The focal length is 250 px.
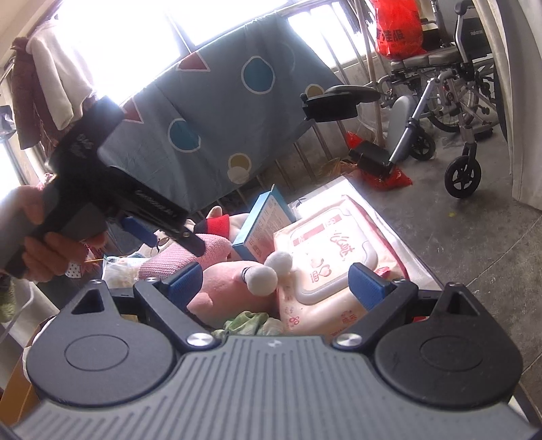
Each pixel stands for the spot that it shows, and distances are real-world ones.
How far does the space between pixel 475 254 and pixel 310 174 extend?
3.516ft

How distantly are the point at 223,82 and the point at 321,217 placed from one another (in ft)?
3.931

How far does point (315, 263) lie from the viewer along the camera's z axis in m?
0.220

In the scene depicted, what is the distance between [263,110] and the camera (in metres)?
1.278

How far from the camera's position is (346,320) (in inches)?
6.76

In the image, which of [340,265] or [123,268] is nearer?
[340,265]

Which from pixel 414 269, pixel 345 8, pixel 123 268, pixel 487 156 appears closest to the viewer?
pixel 414 269

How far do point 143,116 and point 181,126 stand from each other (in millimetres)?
264

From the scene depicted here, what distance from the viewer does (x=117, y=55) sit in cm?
131.5

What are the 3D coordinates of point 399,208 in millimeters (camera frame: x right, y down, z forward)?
(510, -8, 947)

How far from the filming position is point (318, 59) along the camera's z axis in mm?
1157

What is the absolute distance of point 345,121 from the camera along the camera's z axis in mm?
1367

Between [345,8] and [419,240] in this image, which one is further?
[345,8]

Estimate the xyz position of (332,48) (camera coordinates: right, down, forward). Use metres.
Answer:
(0.322, -0.901, 1.172)

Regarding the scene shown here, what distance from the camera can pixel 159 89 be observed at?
1202mm

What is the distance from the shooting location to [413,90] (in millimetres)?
953

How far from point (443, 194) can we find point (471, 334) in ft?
3.383
